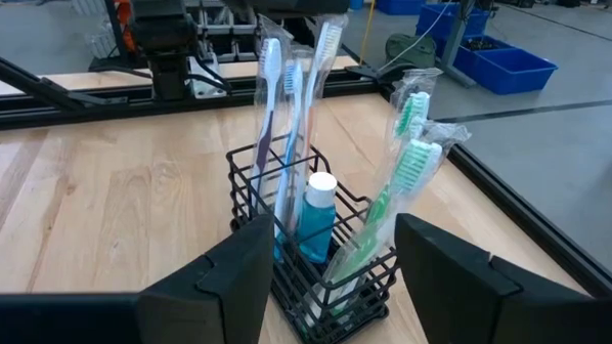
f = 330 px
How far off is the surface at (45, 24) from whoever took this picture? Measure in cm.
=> 305.2 centimetres
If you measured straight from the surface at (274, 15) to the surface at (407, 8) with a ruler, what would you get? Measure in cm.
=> 419.6 centimetres
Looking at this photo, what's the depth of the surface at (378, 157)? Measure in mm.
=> 464 millimetres
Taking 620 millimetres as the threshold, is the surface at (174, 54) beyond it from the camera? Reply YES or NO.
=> NO
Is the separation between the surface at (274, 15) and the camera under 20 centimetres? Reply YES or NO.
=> NO
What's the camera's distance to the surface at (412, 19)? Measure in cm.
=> 391.6 centimetres
